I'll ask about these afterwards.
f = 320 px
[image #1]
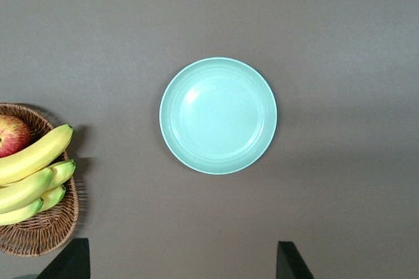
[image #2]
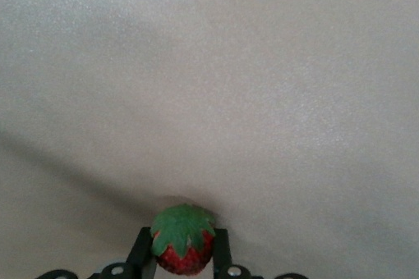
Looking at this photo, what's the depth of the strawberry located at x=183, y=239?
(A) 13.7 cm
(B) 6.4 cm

(A) 13.7 cm

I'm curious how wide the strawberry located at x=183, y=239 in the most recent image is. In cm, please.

2.7 cm

